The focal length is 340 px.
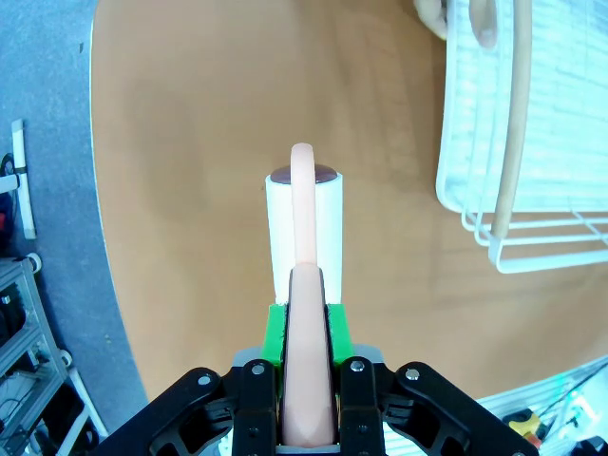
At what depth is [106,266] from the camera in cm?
121.6

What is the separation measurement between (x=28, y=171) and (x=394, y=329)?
1469 millimetres

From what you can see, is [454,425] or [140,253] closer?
[454,425]

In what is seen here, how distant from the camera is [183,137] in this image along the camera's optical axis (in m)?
0.333

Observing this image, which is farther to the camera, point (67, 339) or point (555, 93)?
point (67, 339)

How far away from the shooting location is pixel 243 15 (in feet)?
0.993

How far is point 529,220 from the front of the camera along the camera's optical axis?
1.260 ft

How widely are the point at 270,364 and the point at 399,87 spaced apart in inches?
12.66

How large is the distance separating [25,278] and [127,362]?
1.934 ft

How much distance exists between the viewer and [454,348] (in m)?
0.427

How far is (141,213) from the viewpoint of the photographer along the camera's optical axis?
1.154ft

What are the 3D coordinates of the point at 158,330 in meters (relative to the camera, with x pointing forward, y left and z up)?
(0.390, 0.180, -0.120)

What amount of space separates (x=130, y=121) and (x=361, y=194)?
26.3cm

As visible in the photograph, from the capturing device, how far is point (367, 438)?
7.3 cm

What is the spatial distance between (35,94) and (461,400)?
1.574 m

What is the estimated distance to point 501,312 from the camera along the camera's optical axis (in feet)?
1.371

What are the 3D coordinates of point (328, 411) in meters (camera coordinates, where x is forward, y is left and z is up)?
(0.092, -0.007, -0.053)

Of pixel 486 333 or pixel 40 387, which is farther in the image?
pixel 40 387

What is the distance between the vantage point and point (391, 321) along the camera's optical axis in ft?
1.332

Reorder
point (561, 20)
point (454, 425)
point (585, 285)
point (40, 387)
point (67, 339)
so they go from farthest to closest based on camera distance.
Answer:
point (67, 339), point (40, 387), point (585, 285), point (561, 20), point (454, 425)

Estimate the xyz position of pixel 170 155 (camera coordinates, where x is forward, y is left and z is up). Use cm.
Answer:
(33.7, 13.9, 8.2)

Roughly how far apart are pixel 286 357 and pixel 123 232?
1.041ft

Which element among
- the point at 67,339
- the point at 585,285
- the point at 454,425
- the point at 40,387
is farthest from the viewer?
the point at 67,339
